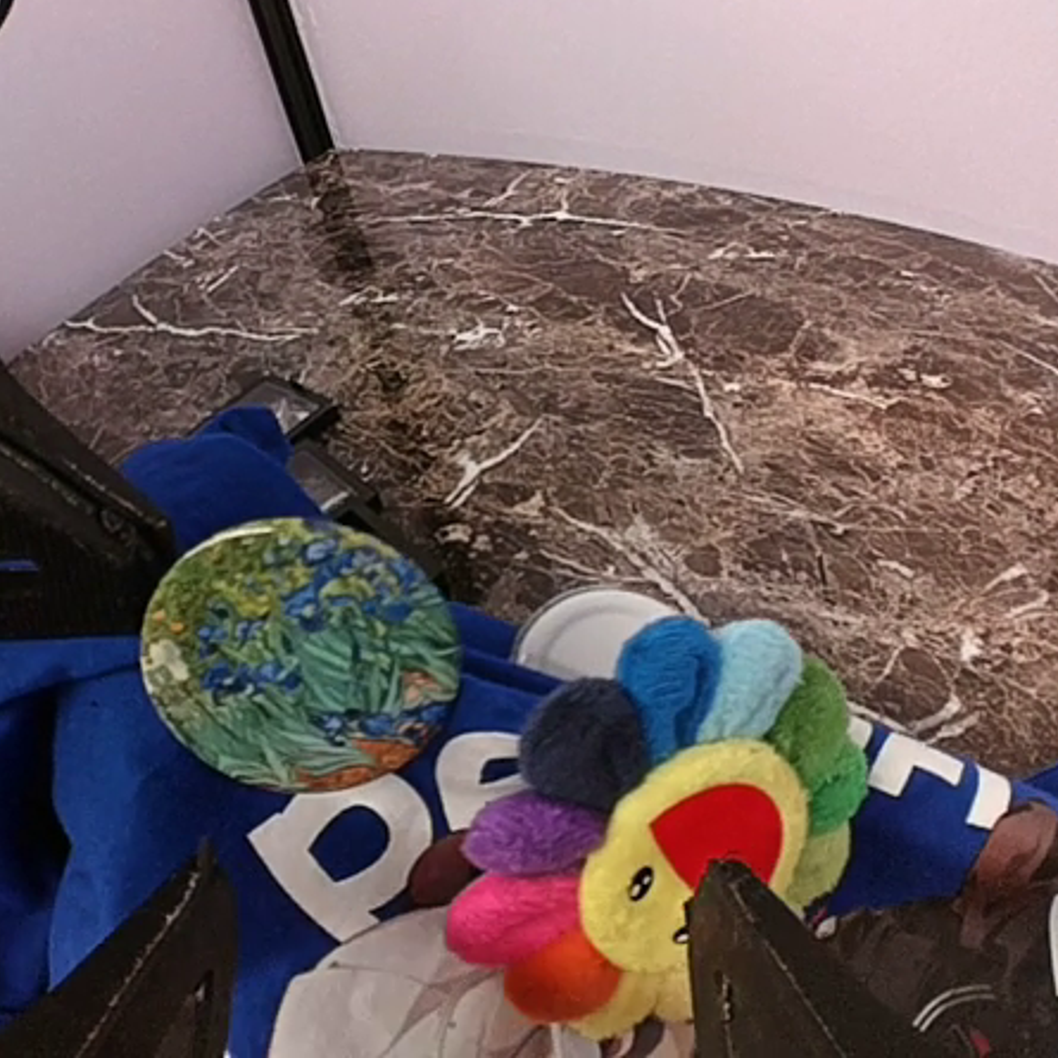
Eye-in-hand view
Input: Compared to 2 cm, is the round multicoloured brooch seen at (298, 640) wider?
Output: Yes
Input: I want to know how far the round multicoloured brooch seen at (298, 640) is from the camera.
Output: Roughly 0.102 m.
